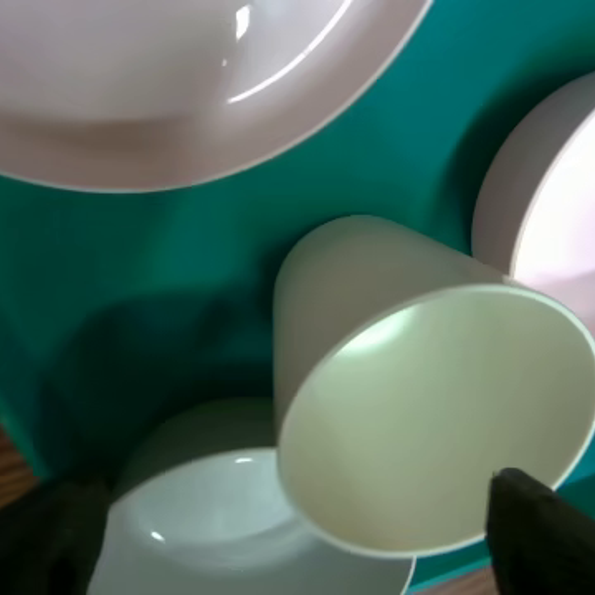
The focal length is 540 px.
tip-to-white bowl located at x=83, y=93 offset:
left 6 cm, then up 6 cm, then forward 9 cm
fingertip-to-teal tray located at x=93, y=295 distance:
12 cm
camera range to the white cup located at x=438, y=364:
17 cm
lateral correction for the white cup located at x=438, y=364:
right
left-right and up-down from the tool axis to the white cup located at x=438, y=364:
right 5 cm, then down 2 cm
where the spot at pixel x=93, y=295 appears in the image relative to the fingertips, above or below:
above
